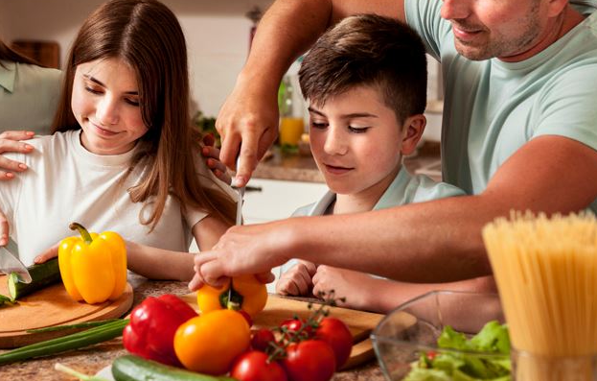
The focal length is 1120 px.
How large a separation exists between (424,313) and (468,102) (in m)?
0.57

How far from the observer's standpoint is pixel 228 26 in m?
4.35

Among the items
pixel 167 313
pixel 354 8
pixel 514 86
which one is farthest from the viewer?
pixel 354 8

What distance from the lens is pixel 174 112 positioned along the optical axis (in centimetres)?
207

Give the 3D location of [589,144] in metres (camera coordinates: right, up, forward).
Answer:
(0.39, 0.06, 1.53)

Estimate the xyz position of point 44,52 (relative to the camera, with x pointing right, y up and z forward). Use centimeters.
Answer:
(-107, 58, 464)

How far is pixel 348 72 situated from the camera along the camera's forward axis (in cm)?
180

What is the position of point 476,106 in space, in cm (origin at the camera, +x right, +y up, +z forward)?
(30, 14, 187)

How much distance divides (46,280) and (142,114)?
375mm

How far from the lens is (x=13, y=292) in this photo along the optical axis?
5.78 feet

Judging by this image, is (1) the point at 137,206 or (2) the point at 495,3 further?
(1) the point at 137,206

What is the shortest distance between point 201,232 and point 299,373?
2.44 feet

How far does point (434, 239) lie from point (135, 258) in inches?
27.7

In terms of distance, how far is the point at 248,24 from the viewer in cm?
430

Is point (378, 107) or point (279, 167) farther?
point (279, 167)

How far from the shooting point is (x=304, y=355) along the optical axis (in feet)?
4.46

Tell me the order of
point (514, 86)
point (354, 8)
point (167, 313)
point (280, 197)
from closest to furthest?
point (167, 313)
point (514, 86)
point (354, 8)
point (280, 197)

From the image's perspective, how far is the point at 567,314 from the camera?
112 cm

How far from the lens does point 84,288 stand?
174 cm

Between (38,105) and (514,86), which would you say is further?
(38,105)

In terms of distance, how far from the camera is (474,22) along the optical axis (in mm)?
1638

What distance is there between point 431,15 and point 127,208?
0.66m

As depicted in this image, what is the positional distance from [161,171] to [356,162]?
1.35ft
